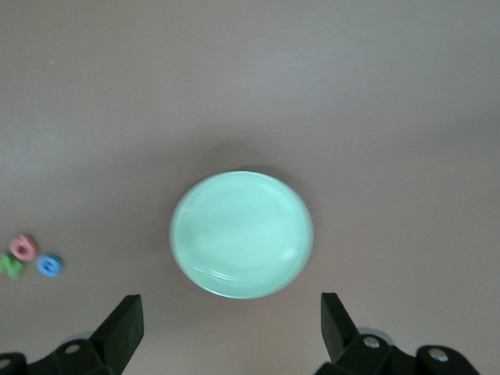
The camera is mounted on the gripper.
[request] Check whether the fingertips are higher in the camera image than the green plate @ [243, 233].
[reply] No
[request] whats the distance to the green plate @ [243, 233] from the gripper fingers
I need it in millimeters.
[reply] Approx. 294 mm
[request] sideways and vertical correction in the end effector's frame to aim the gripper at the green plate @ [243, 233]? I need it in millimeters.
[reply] Right: 1 mm; down: 41 mm
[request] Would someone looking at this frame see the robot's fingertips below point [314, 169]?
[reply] Yes
